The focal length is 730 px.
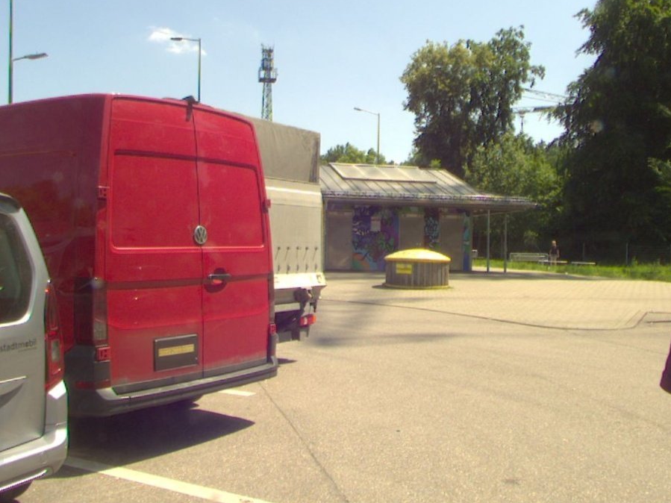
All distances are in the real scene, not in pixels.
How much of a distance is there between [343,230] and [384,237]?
1746 millimetres

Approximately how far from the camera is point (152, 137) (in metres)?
5.19

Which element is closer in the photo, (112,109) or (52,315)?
(52,315)

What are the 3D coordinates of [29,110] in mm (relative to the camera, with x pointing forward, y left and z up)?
(5392, 2282, 1014)

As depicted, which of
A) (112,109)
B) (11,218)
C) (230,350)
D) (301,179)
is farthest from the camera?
(301,179)

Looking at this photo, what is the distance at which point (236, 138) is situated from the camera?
592 centimetres

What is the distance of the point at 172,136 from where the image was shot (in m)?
5.34

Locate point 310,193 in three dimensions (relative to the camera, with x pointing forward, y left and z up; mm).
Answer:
(9387, 334, 712)

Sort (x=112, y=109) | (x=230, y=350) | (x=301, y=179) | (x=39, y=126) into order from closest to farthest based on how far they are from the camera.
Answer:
(x=112, y=109) → (x=39, y=126) → (x=230, y=350) → (x=301, y=179)

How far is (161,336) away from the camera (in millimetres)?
5203

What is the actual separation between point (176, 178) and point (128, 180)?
1.47 feet

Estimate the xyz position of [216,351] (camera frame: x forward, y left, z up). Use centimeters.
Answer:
(561, 92, -74)

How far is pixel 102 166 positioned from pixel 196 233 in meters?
0.88

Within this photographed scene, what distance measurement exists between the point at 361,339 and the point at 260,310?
5.74 m

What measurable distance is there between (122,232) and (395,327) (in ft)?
28.6

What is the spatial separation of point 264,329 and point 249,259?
0.58 m

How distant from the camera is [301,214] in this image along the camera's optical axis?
9.17 metres

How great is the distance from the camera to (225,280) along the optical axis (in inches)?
226

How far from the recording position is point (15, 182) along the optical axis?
5387 millimetres

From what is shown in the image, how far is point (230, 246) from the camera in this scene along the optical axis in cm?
579

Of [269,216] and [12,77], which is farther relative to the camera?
[12,77]

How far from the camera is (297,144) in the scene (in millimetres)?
9147
